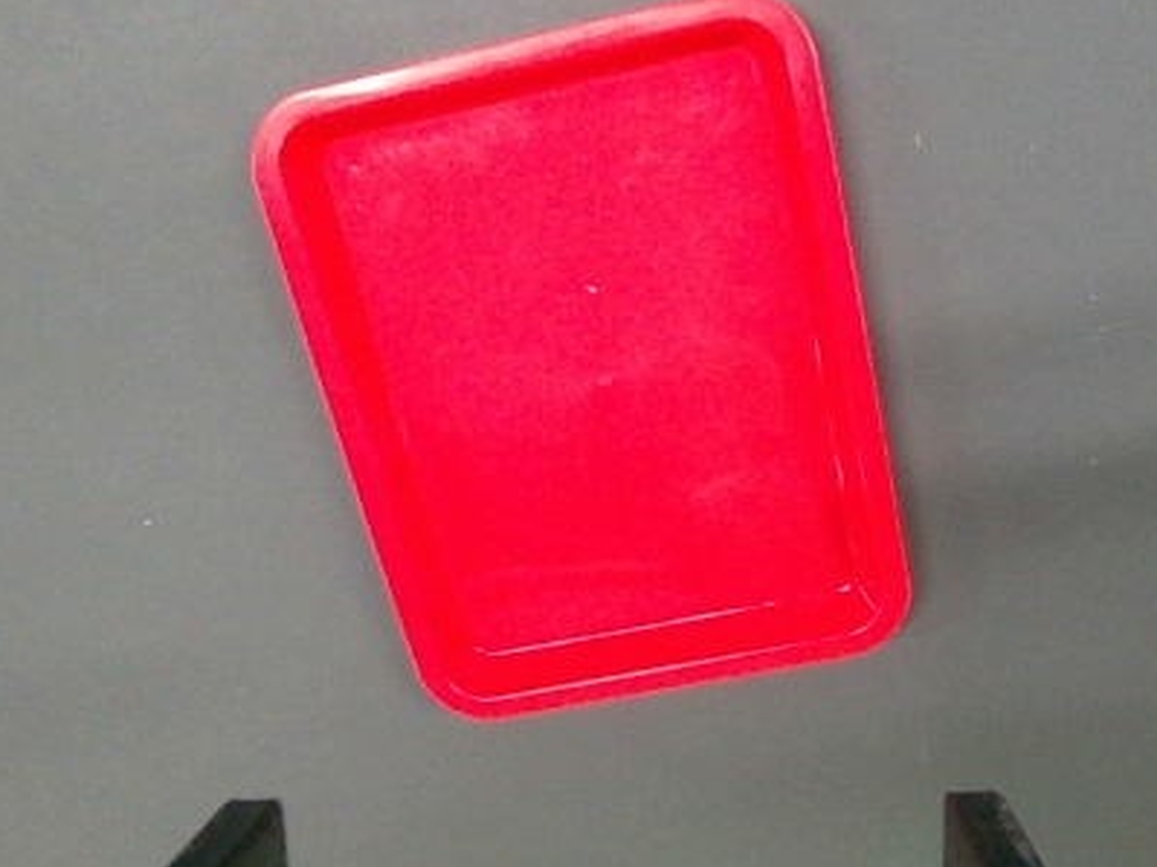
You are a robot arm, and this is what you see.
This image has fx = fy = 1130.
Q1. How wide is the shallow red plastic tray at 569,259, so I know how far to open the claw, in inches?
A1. about 10.4 in

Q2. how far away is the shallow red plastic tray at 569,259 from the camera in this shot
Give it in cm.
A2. about 55.4 cm

